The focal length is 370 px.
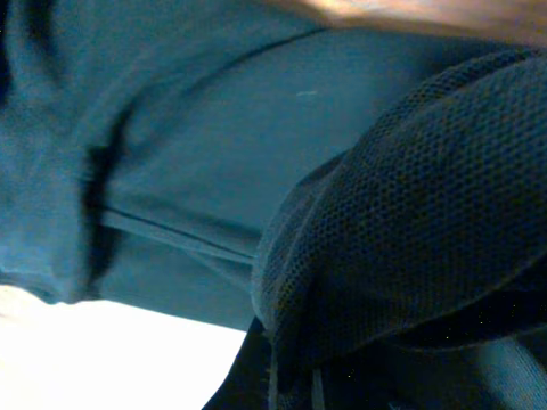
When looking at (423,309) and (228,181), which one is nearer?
(423,309)

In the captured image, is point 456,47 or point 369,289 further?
point 456,47

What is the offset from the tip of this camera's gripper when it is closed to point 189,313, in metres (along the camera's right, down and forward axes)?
(-0.055, 0.032, 0.132)

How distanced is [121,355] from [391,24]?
277 mm

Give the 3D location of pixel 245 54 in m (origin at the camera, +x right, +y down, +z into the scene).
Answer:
(-0.012, -0.066, 0.163)

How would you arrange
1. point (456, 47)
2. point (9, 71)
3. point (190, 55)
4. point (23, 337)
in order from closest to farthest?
point (456, 47) → point (190, 55) → point (9, 71) → point (23, 337)

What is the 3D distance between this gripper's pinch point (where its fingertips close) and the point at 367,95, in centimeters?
10.2

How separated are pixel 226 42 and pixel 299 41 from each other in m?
0.03

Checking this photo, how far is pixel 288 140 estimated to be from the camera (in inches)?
6.51

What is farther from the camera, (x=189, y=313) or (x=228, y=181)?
(x=189, y=313)

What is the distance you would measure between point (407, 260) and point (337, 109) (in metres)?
0.10

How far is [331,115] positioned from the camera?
0.16 m

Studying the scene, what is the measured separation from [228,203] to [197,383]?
0.14m

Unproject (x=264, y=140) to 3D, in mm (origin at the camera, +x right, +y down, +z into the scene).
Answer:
(-4, -29, 170)

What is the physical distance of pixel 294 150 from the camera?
16.5cm

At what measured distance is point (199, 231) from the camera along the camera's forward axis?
193 millimetres

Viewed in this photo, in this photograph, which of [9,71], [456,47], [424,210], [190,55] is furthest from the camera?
[9,71]

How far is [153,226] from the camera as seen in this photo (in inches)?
7.81

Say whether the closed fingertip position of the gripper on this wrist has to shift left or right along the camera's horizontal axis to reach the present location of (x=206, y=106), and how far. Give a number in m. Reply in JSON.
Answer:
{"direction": "left", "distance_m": 0.035}

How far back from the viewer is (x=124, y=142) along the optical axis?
18.7cm

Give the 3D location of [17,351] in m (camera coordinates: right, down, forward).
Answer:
(-0.217, 0.124, 0.323)

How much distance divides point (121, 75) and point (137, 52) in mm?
13

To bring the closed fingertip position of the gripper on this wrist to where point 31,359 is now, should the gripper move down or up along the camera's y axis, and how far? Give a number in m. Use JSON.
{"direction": "down", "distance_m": 0.095}

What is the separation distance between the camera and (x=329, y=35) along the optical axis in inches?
5.96

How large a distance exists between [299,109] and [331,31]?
0.113 feet

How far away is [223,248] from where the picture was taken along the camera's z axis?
0.19 m

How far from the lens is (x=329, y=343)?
0.07 m
